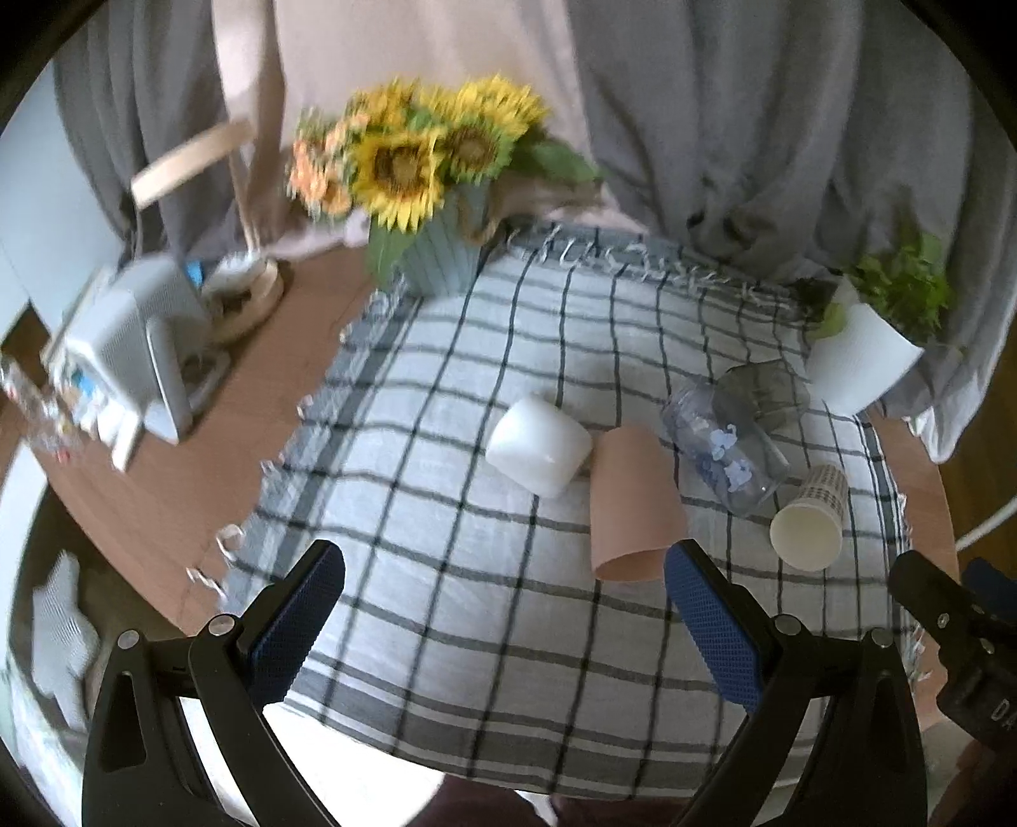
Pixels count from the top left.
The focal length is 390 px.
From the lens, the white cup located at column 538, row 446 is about 27.7 cm away.
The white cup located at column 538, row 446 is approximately 6.6 cm in width.
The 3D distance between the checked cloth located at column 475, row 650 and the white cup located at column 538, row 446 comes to 15.5 cm.
